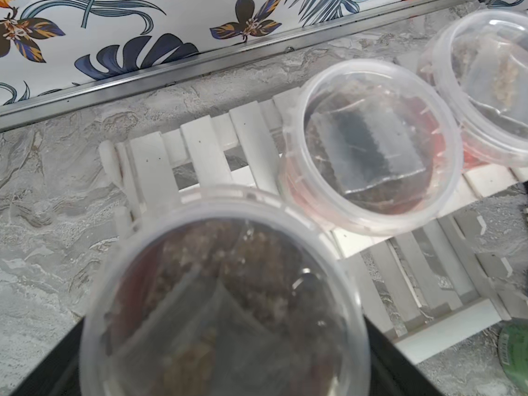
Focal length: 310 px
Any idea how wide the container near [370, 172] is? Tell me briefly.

Best guess: 6.8 cm.

